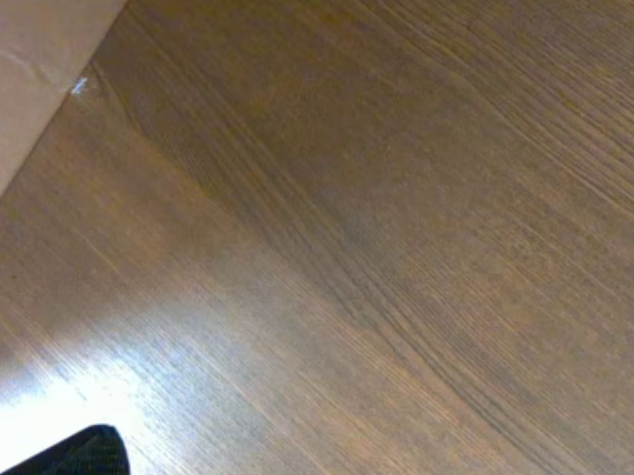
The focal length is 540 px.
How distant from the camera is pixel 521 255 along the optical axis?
0.342 m

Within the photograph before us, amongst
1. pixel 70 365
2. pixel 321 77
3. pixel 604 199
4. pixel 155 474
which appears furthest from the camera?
pixel 70 365

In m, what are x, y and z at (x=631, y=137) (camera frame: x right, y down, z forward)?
(0.199, -0.064, 0.320)

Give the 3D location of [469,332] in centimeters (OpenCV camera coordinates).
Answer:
(10.3, 6.4, 35.3)

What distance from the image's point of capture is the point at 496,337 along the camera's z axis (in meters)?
0.346

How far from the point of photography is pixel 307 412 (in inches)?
15.53

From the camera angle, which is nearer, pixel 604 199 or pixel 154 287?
pixel 604 199

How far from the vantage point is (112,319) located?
0.458 m

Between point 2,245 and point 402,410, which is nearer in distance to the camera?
point 402,410

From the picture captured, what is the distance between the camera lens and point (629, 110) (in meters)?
0.321

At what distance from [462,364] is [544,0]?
0.814ft

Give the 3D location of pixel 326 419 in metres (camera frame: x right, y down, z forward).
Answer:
(0.007, 0.131, 0.389)

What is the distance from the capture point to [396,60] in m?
0.379

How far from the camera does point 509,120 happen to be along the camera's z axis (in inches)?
13.72

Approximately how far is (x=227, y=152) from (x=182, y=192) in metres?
0.048

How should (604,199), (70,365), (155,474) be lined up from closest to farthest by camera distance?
(604,199) < (155,474) < (70,365)

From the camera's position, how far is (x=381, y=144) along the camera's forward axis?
381 mm

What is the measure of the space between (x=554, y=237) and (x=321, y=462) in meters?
0.229

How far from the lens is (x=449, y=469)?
0.355 m

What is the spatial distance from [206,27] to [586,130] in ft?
0.953

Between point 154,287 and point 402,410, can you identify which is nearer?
point 402,410

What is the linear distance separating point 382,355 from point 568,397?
0.416ft

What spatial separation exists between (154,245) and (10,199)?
0.145 metres
